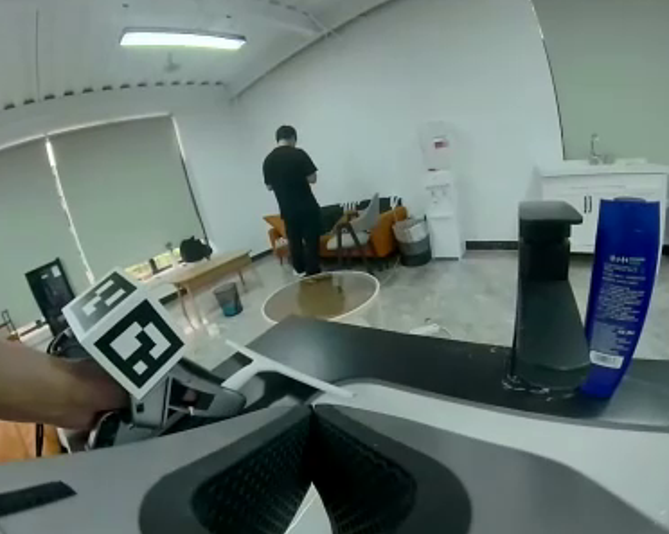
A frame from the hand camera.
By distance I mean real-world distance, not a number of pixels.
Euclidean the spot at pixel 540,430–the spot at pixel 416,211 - 2792 mm.
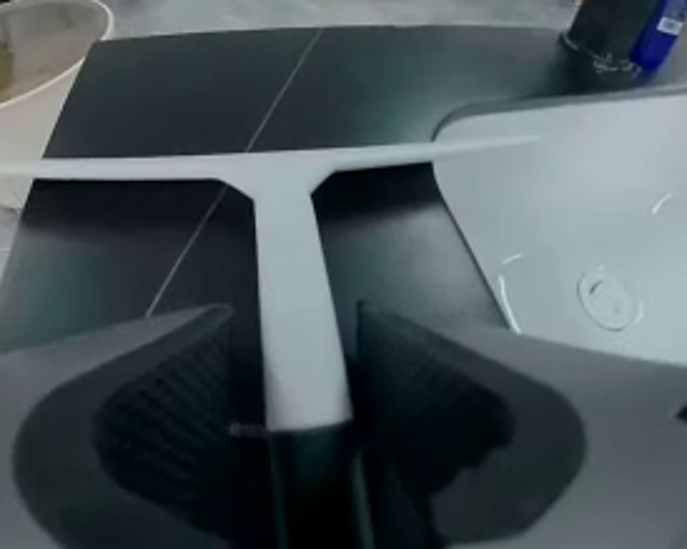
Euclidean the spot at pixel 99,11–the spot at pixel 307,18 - 1125 mm.
